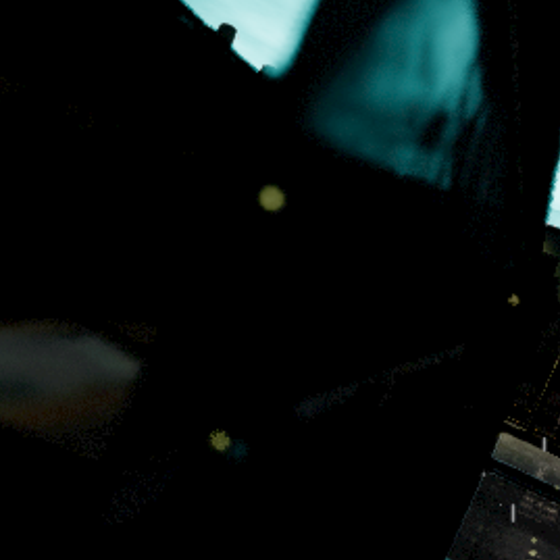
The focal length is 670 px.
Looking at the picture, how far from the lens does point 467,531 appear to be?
1277cm

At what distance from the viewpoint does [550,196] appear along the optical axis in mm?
567

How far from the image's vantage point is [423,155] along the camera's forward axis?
205 millimetres

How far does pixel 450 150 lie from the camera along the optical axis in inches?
9.4

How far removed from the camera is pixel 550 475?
19.4 metres
